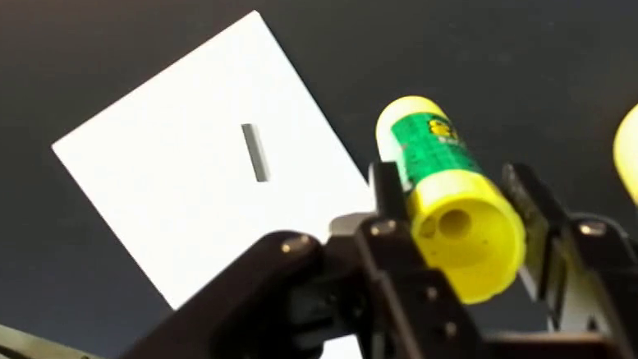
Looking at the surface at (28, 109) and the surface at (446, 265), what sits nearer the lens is the surface at (446, 265).
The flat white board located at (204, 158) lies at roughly 485 millimeters from the camera.
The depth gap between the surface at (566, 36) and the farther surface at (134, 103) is 86 millimeters.
